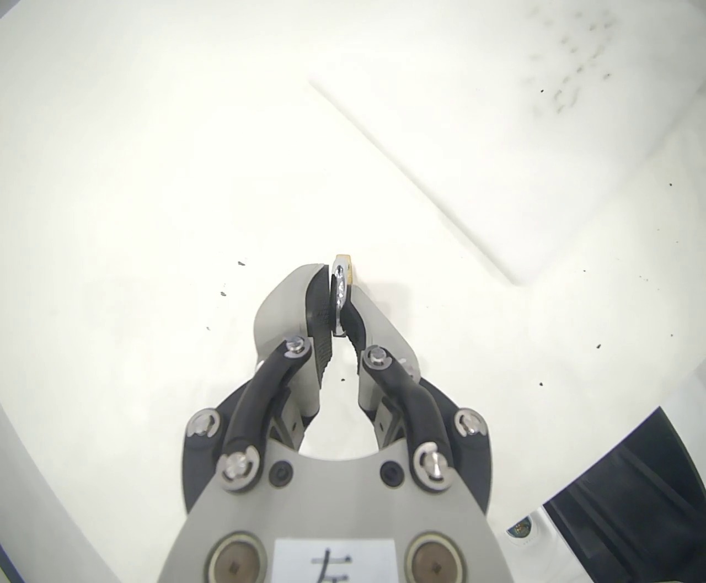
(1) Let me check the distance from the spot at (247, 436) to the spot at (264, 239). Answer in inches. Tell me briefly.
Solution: approx 5.2in
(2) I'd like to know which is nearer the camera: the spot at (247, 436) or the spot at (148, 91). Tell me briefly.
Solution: The spot at (247, 436), it seems.
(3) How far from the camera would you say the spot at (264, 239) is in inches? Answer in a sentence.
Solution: Its depth is about 6.8in.
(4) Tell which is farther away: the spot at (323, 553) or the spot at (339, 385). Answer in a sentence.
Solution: The spot at (339, 385) is the more distant one.
